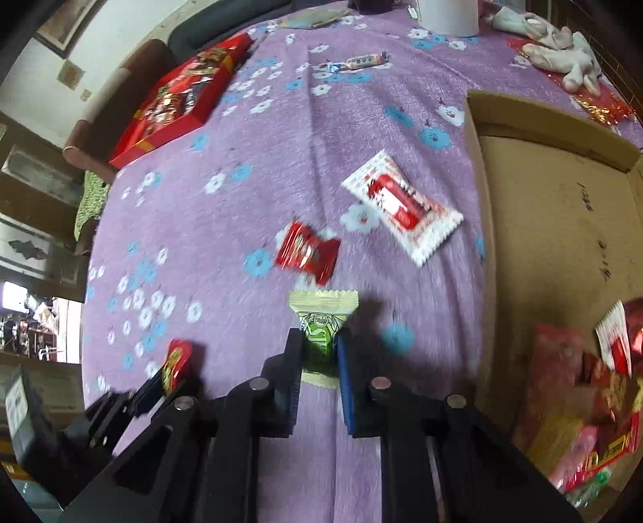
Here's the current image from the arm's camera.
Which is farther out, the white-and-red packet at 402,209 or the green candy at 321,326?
The white-and-red packet.
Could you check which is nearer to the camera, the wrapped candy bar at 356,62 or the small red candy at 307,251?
The small red candy.
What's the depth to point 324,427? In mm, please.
Around 131mm.
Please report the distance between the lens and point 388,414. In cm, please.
Around 6.4cm.
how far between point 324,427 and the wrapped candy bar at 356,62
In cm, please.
Around 32.3cm.
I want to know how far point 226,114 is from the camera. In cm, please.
Around 24.4cm.
